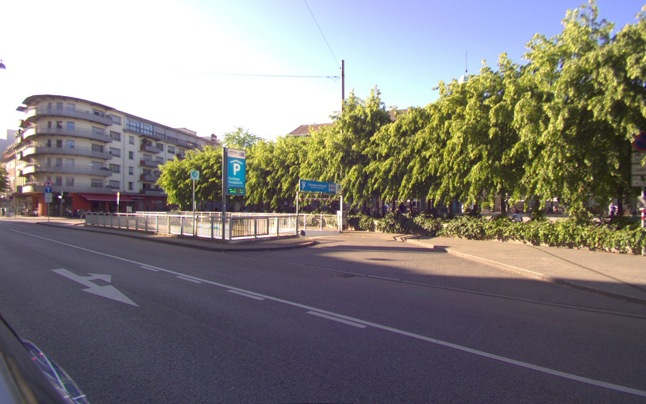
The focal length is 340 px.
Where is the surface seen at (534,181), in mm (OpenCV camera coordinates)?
(7632, -668, 11844)

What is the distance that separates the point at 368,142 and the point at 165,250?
43.5ft

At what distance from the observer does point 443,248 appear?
1211cm

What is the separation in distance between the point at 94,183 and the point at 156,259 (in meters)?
56.0

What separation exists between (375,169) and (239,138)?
38722 millimetres

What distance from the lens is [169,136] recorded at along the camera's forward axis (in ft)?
237

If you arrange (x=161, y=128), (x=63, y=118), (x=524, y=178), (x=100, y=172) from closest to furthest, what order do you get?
(x=524, y=178)
(x=63, y=118)
(x=100, y=172)
(x=161, y=128)

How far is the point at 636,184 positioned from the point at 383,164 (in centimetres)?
1018

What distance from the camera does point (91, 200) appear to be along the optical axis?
52799 mm

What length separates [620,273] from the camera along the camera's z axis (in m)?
7.60

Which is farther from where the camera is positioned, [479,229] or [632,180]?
[479,229]

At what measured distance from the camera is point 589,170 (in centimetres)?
1131

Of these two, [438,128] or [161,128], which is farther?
[161,128]

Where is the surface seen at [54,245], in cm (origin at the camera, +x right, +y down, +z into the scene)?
(-1096, 180, 1397)

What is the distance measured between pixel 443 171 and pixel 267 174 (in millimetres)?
17741

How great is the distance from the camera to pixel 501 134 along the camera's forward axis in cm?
1310

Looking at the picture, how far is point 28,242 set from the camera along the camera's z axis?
15.1 m

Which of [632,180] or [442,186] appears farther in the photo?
[442,186]

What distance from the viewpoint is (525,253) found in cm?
1076

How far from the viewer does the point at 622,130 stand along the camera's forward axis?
32.6ft

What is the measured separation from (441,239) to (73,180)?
58324 millimetres

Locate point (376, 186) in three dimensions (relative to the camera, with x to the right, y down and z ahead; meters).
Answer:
(3.48, -0.87, 20.01)

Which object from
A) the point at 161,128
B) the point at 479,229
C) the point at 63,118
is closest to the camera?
the point at 479,229
